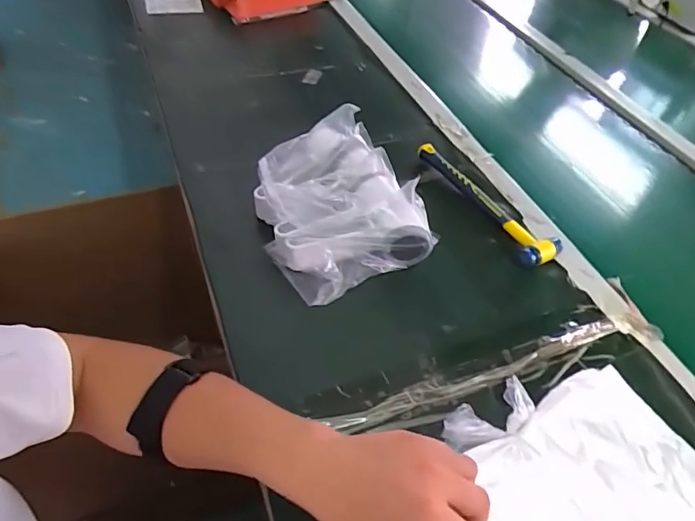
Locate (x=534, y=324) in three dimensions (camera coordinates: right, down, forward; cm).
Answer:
(20.6, 7.0, 55.7)

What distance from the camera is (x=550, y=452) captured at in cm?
40.2

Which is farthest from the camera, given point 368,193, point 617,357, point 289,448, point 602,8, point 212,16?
point 602,8

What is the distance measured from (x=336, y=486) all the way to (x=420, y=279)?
12.50 inches

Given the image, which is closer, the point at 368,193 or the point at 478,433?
the point at 478,433

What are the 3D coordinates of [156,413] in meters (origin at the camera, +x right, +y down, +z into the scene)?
(-0.136, 0.109, 0.361)

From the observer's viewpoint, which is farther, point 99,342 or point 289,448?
point 99,342

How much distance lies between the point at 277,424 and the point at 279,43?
2.805ft

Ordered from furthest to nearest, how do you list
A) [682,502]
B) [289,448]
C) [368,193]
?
1. [368,193]
2. [682,502]
3. [289,448]

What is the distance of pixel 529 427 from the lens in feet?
1.380

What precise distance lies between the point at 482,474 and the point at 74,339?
1.078 ft

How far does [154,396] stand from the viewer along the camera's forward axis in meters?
0.364

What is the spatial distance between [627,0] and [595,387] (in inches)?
44.32

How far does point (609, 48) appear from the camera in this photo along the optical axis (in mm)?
1760

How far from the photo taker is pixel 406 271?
23.86 inches

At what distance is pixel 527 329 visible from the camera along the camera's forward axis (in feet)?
1.810

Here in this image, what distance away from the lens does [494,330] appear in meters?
0.547

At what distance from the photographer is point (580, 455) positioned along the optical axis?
0.396m

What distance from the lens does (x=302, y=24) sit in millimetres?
1040

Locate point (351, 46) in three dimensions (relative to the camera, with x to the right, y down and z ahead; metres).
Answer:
(0.007, -0.422, 0.993)

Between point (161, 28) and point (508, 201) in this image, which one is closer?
point (508, 201)

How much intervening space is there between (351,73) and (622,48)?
1.304 m

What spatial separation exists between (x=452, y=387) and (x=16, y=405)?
0.359 m
